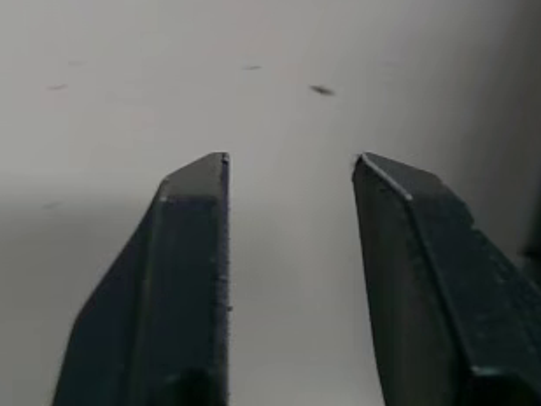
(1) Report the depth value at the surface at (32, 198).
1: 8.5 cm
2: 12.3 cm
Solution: 2
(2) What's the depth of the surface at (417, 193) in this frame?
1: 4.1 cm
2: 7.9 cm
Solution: 2
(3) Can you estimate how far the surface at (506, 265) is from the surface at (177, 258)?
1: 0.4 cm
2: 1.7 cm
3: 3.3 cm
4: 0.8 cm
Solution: 3
